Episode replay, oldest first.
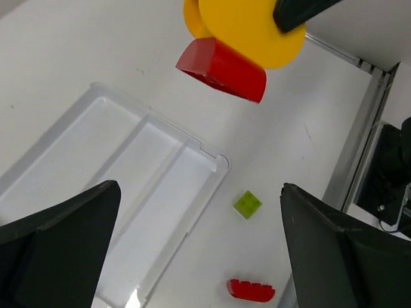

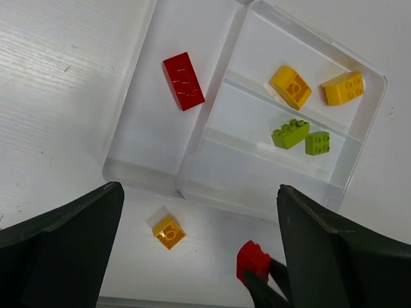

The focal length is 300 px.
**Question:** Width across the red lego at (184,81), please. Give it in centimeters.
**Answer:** Somewhere near 3.6 centimetres.

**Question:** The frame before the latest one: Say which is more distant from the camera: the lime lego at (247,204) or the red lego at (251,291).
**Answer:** It would be the lime lego.

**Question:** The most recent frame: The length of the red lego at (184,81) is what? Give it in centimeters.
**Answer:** 6.4 centimetres, roughly.

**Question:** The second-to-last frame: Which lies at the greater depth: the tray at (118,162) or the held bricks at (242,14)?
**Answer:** My answer is the tray.

